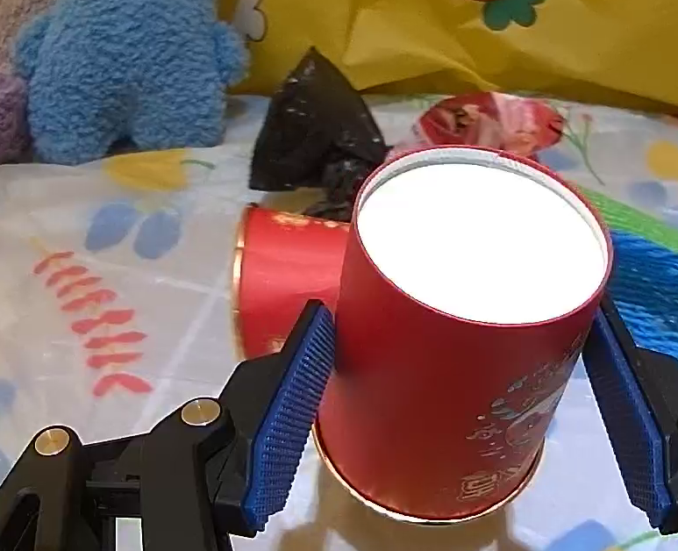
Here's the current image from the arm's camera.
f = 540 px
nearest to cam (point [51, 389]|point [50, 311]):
point [51, 389]
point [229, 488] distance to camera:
7cm
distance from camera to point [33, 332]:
25cm
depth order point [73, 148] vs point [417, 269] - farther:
point [73, 148]
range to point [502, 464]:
12cm
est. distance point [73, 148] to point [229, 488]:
36cm
